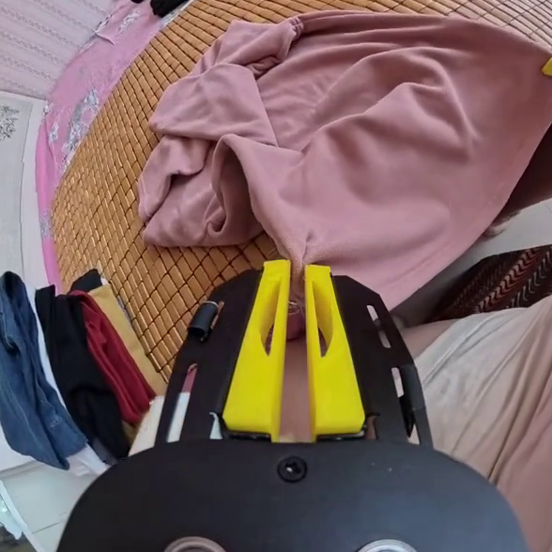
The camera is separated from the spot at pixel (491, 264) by 20.3 in.
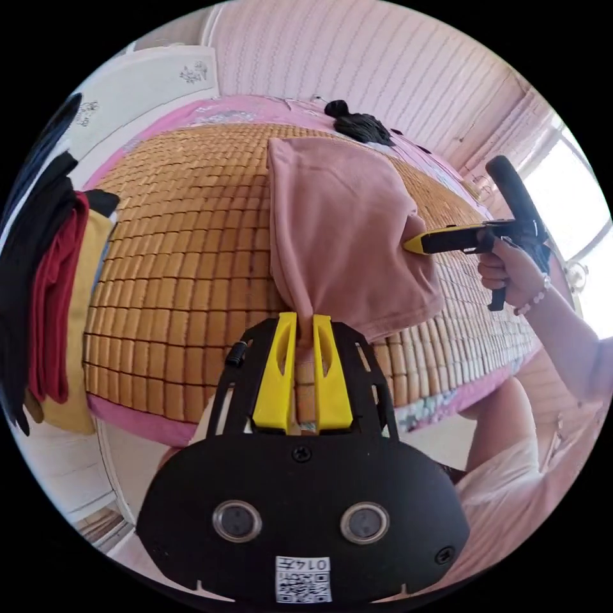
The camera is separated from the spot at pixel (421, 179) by 22.2 in.
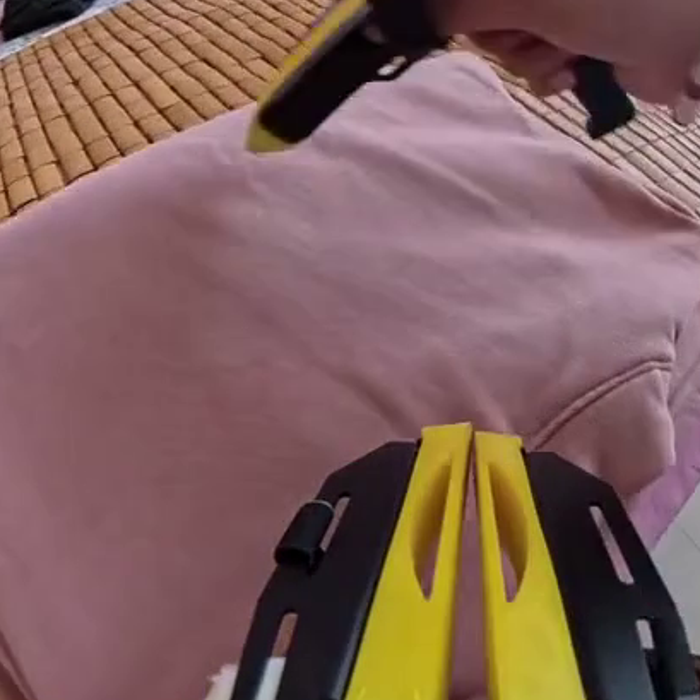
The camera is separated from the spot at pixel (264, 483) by 8.6 in.
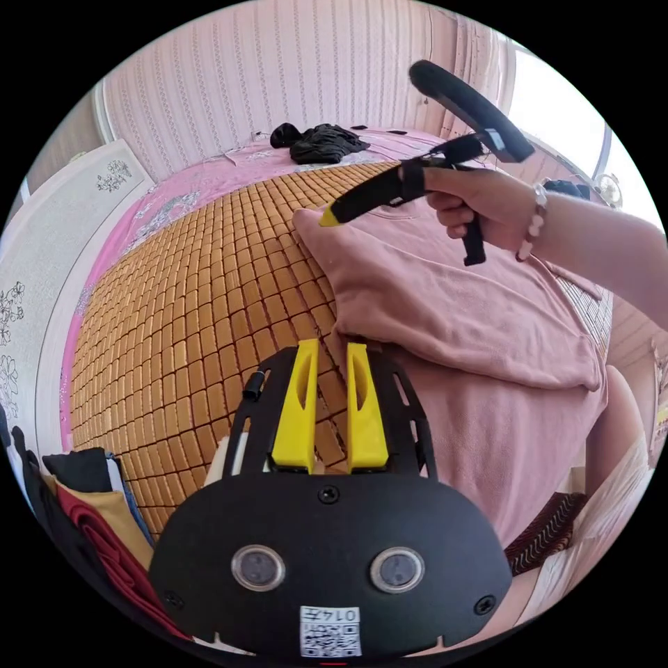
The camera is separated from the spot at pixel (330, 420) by 7.2 in.
